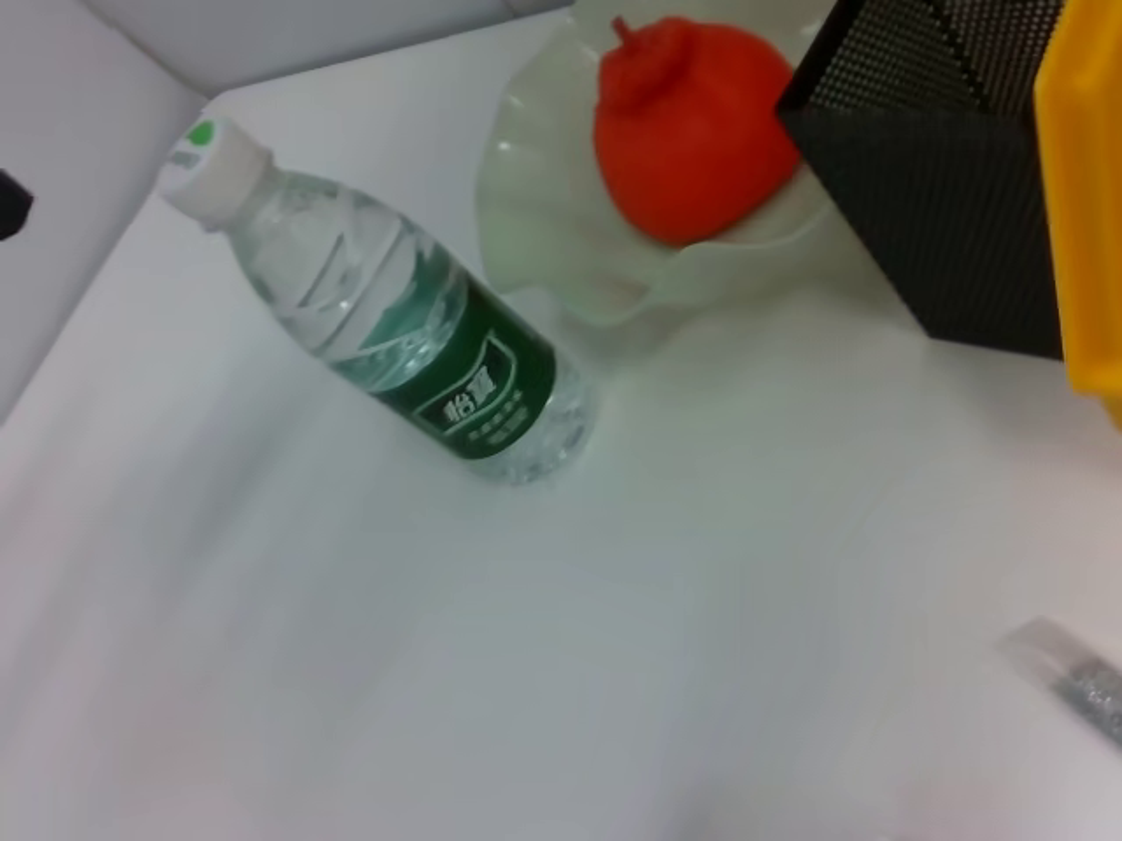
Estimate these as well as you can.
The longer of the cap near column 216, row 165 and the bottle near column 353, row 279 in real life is the bottle.
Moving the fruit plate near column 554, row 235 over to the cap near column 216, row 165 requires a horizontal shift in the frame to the left.
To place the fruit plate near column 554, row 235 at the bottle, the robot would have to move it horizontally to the left in the image.
